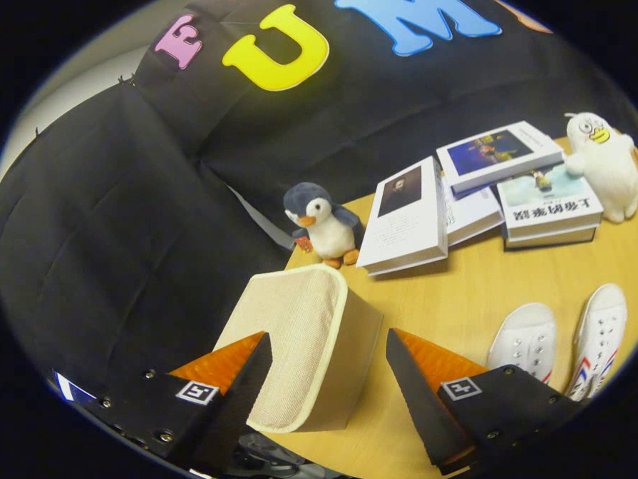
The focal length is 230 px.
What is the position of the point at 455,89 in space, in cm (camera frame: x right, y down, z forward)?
(33.9, -44.0, 39.4)

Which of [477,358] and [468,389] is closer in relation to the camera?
[468,389]

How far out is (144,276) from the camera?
0.72 m

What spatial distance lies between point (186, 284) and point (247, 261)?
0.32 meters

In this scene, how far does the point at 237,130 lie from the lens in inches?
30.90

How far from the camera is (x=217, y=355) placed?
0.10 m

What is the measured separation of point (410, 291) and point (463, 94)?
0.57m

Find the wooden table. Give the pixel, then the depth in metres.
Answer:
(472, 290), 0.305 metres

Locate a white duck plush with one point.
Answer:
[600,165]

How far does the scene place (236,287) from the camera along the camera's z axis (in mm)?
997

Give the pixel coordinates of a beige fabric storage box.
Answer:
(301, 340)

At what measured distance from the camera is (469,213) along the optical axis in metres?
0.33

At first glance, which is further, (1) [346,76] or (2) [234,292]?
(2) [234,292]

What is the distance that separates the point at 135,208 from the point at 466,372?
1.08m

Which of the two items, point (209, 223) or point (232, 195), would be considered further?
point (232, 195)

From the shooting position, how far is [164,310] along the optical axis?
0.74 metres

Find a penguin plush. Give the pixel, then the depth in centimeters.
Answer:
[322,223], 51.9 centimeters

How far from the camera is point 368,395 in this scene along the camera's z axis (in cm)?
27.8

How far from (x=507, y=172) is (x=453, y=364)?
39.0 cm

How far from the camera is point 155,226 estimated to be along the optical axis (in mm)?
796

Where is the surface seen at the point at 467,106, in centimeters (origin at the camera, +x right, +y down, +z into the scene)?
(37.6, -39.8, 41.7)
